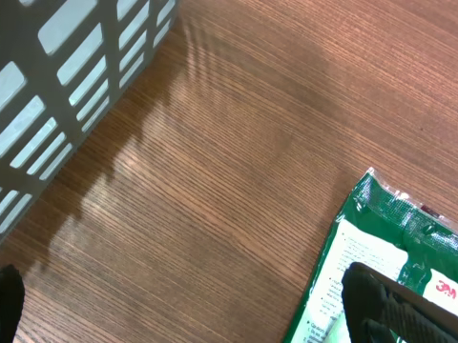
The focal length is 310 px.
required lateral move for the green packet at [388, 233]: right
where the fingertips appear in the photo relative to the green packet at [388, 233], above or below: below
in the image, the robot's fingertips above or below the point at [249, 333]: above
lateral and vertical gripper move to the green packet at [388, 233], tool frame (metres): right by 0.152 / down by 0.070
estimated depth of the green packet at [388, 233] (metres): 0.230
